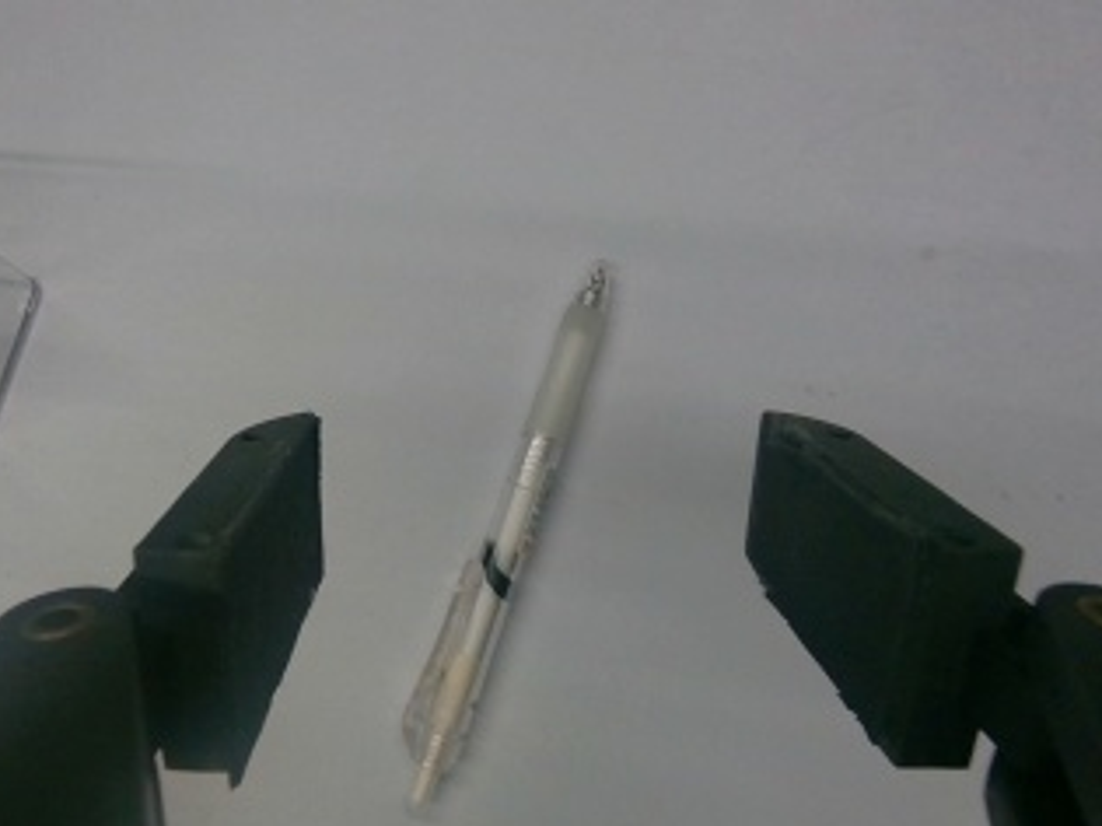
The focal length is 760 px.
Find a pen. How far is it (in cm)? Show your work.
Pixel: (512, 533)
Opposite edges: (410, 797), (601, 263)
Span in the image = sqrt((601 - 410)^2 + (797 - 263)^2) = 567 px
Real span ≈ 14.5 cm
Depth = focal length * real span / span in the image = 760 * 14.5 / 567 = 19.4 cm
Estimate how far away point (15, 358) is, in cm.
24.3
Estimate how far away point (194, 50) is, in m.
0.268
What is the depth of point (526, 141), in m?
0.233
